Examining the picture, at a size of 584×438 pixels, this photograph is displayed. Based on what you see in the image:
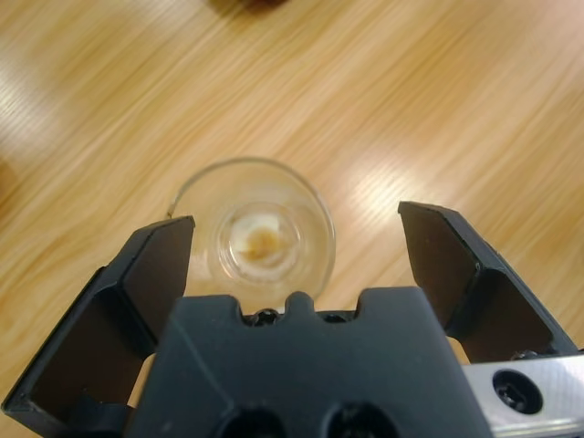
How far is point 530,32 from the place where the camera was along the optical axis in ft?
0.69

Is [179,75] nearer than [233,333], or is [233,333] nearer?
[233,333]

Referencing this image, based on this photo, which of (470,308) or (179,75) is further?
(179,75)

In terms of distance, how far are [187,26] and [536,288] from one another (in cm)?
32.4

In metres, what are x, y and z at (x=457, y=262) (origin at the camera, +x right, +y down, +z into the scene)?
(0.048, 0.008, 0.082)

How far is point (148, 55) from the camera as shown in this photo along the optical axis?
0.19 meters

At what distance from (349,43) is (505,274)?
0.20 metres

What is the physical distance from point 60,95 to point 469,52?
305mm

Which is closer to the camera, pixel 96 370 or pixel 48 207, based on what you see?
pixel 96 370

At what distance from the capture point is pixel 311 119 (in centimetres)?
19.8

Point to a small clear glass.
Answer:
(265, 233)

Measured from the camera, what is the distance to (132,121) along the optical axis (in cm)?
19.0

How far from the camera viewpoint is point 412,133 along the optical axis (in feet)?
0.66

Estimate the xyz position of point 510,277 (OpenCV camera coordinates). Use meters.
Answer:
(0.055, 0.011, 0.069)

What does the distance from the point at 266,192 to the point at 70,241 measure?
139 millimetres

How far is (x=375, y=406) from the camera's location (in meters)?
0.04

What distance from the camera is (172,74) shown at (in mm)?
193

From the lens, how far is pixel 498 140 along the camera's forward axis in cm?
20.5
